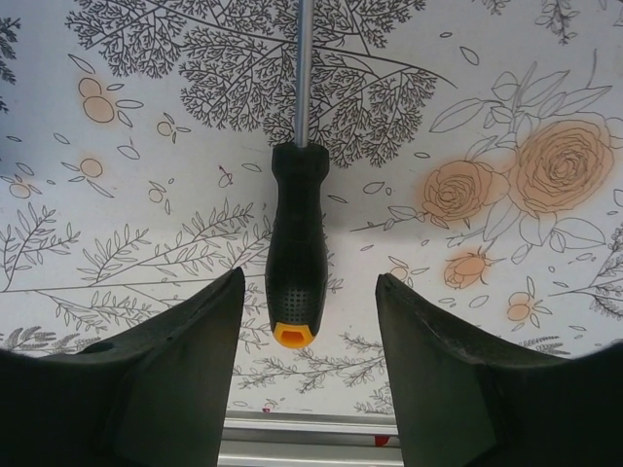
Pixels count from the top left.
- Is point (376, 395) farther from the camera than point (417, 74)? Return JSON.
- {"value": true}
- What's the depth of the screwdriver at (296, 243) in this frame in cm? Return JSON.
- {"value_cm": 14.3}
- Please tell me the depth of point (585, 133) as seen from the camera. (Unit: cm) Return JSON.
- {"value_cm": 14.4}
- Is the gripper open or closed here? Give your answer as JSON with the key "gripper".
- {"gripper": "open"}
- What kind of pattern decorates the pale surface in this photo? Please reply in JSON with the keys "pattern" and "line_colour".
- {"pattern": "flowers and leafy branches", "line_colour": "black"}
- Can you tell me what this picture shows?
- A screwdriver with a black handle and an orange-yellow end lies on a white surface printed with flowers and leaves, with two dark gripper fingers reaching in from the bottom of the view.
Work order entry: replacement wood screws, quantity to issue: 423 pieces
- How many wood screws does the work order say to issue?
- The work order says to issue 423 pieces.
